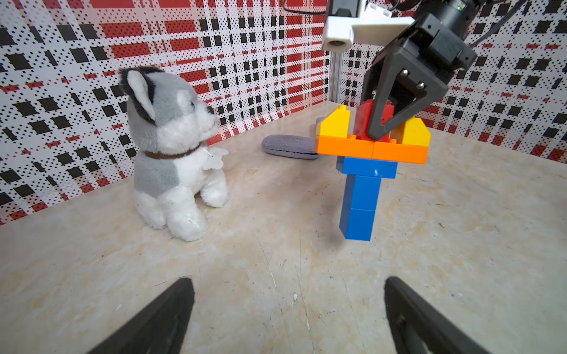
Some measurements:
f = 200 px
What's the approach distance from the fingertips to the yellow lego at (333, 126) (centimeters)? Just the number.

15.9

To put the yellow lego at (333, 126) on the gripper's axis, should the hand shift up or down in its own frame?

up

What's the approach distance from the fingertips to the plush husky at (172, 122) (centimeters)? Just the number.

19.7

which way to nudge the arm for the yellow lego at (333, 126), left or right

right

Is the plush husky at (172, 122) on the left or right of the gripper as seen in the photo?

left

